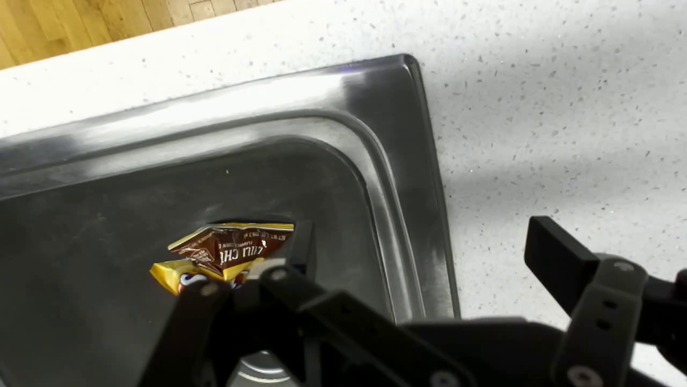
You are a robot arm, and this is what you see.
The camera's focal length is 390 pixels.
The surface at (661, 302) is 157 mm above the work surface.
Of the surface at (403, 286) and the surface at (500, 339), the surface at (500, 339) is higher.
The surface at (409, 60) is 0 mm above the work surface.
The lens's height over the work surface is 248 mm.
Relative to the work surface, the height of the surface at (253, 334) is 160 mm.
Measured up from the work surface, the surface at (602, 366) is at 194 mm.
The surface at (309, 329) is 175 mm above the work surface.
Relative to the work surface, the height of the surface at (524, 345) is 181 mm.
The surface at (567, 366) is 194 mm above the work surface.
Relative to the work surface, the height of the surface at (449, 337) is 178 mm.
